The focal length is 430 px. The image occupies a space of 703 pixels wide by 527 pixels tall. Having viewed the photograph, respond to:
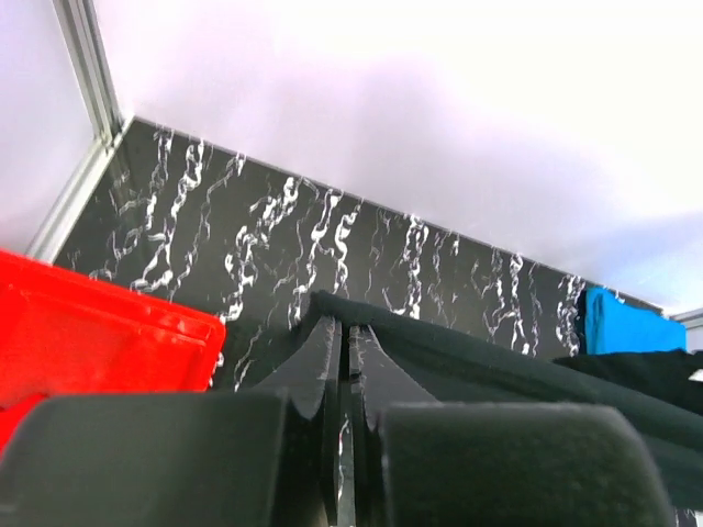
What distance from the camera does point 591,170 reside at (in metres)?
0.611

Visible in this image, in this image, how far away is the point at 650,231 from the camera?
704mm

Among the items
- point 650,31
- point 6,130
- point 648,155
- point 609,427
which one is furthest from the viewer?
point 648,155

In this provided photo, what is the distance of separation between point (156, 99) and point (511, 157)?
53.7 centimetres

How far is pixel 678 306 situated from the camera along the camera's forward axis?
0.903 metres

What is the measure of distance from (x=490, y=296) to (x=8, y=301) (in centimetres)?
72.4

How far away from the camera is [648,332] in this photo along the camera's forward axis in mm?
851

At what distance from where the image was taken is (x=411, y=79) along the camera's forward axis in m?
0.532

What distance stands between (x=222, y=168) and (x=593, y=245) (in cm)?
66.4

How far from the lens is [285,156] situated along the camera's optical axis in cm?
70.8

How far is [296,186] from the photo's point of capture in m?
0.734

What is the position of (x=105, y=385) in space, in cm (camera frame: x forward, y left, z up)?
(52.6, 30.6, -14.7)

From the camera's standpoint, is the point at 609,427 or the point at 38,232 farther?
the point at 38,232

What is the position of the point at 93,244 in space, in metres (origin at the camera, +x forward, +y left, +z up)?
(0.591, 0.361, 0.032)

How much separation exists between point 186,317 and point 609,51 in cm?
56.5

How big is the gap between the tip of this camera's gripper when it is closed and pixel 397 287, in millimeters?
579

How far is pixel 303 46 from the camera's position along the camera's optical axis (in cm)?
51.9

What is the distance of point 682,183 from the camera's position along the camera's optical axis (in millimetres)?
601

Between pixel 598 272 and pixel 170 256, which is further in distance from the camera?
pixel 598 272

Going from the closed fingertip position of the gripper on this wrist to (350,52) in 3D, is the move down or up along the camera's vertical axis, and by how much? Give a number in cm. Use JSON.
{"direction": "up", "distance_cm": 27.9}

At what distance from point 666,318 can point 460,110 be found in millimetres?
717

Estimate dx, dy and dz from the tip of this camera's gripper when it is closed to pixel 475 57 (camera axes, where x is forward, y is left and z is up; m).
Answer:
(0.341, -0.142, 0.261)

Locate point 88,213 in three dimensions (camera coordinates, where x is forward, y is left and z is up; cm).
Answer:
(60.4, 37.7, 7.7)

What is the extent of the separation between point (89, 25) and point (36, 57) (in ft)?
0.282

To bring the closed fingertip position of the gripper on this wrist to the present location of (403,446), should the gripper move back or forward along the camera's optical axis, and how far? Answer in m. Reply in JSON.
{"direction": "back", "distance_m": 0.117}

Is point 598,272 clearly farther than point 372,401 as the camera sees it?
Yes

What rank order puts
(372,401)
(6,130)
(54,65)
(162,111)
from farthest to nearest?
(162,111)
(54,65)
(6,130)
(372,401)
